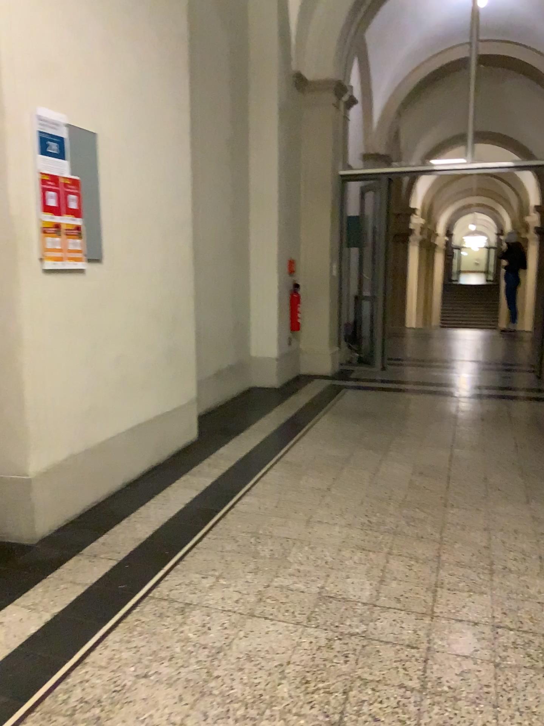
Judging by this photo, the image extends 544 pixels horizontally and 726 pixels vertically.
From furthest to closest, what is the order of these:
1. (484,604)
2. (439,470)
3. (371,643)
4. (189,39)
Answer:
(189,39) → (439,470) → (484,604) → (371,643)

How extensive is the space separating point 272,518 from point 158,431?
110 cm

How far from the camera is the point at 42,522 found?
2.69m

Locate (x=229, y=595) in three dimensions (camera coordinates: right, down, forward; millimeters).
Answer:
(-152, 884, 2201)

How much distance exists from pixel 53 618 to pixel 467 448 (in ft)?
9.19

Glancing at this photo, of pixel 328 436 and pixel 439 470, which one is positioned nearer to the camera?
pixel 439 470

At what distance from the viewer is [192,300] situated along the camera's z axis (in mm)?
4000

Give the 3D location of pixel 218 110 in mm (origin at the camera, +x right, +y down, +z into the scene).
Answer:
(-435, -2016, 4938)

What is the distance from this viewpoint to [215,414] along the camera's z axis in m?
4.82

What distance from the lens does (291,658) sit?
1.85 meters

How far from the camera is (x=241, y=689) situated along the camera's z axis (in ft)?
5.65

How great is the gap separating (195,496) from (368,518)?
914 millimetres

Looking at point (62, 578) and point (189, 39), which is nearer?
point (62, 578)

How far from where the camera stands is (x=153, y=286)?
11.5ft

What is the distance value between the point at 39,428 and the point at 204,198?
89.6 inches

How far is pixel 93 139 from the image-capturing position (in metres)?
2.86

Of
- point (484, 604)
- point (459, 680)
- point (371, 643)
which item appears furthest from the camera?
point (484, 604)

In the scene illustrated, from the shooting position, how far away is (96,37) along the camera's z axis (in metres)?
2.87

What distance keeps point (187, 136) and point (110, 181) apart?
999mm

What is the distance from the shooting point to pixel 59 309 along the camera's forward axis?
2.70 metres

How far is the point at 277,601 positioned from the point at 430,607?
0.55 metres

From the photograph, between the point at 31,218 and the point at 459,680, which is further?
the point at 31,218

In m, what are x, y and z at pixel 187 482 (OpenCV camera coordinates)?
(-0.47, 0.71, 3.35)
